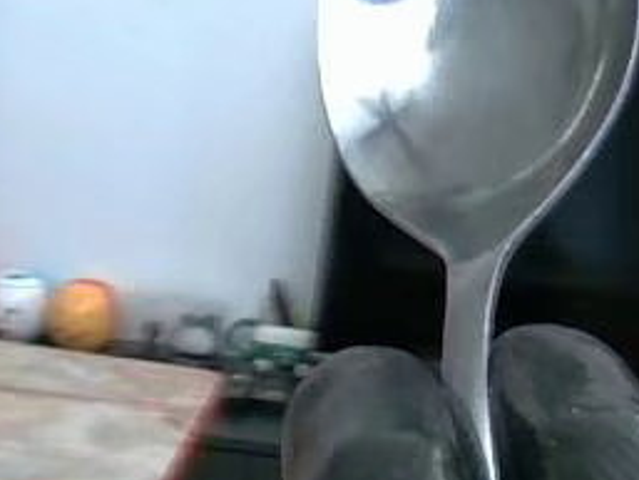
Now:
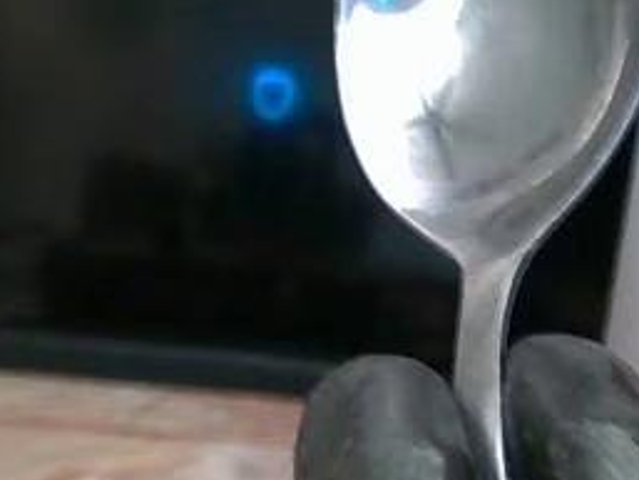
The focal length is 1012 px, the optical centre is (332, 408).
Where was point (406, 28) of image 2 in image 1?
moved
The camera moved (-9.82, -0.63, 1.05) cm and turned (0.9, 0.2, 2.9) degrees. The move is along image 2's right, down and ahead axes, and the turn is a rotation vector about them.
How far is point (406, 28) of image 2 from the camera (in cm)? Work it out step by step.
In image 1: it moved, so can't triangulate
Depth by eye ≈ 11.7 cm
